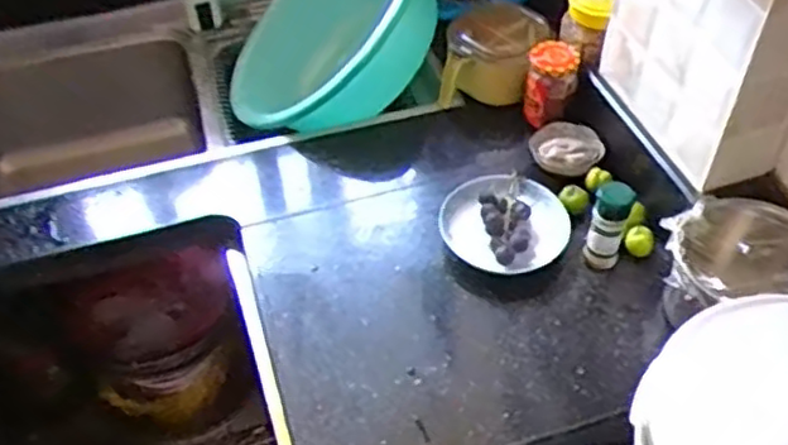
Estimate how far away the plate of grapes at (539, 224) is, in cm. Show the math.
Opposite edges: (437, 224), (571, 224)
Physical size ~ 16.7 cm
Apparent size = 571 - 437 = 134 px
Focal length ~ 800 px
Distance from the camera = focal length * physical size / apparent size = 800 * 16.7 / 134 = 99.7 cm
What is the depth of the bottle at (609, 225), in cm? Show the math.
Opposite edges: (620, 181), (594, 269)
Physical size ~ 10.8 cm
Apparent size = sqrt((620 - 594)**2 + (269 - 181)**2) = 92 px
Distance from the camera = focal length * physical size / apparent size = 800 * 10.8 / 92 = 93.9 cm
